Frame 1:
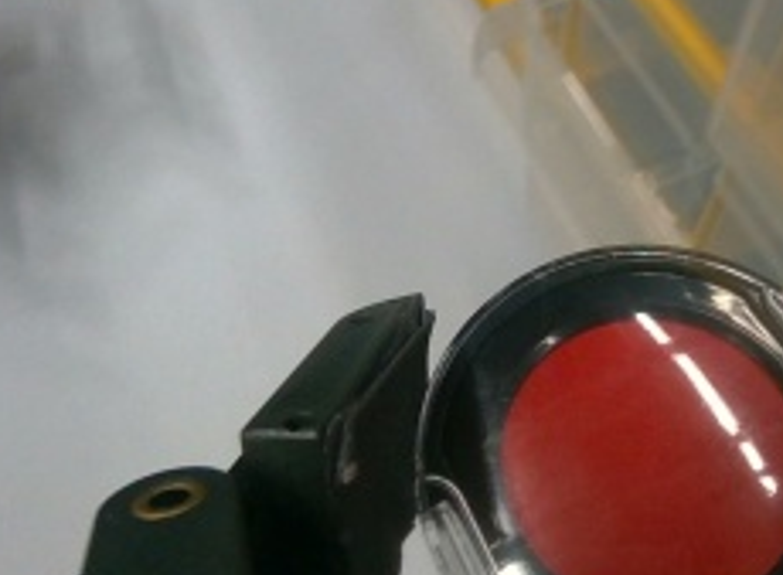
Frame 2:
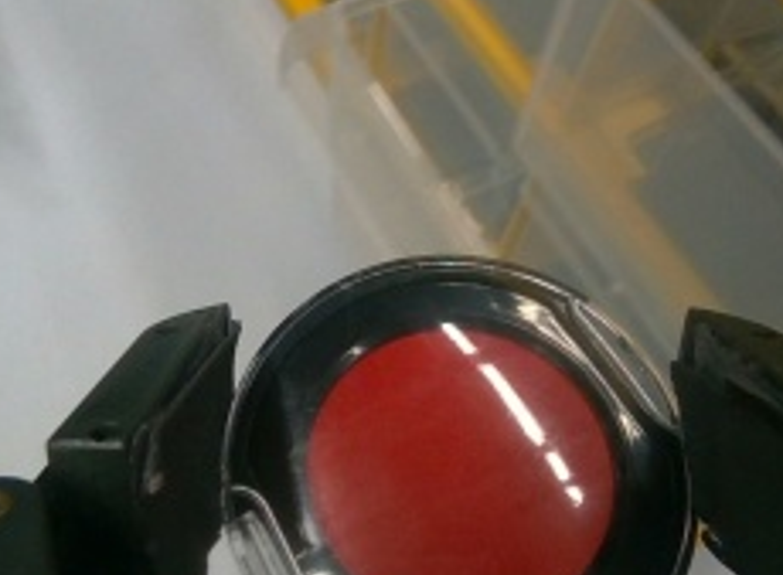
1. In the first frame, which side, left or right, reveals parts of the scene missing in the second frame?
Left
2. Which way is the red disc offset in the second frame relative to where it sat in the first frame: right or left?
Left
